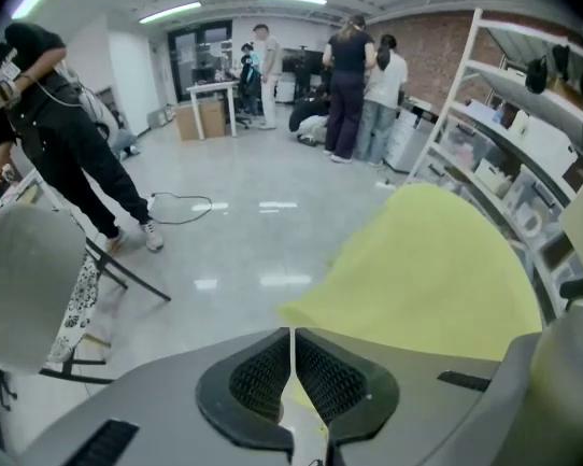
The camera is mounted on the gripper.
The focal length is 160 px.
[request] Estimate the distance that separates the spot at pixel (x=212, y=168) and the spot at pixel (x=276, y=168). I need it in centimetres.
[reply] roughly 66.8 centimetres
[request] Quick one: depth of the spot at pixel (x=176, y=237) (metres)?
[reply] The spot at pixel (x=176, y=237) sits about 0.974 metres away.
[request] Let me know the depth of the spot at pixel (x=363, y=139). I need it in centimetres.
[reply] Maybe 176.4 centimetres.
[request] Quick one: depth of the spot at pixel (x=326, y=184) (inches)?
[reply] The camera is 58.4 inches from the spot at pixel (x=326, y=184).
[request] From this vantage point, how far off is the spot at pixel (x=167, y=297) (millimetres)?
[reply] I'd estimate 696 millimetres.
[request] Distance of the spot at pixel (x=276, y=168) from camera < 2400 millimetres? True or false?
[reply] True
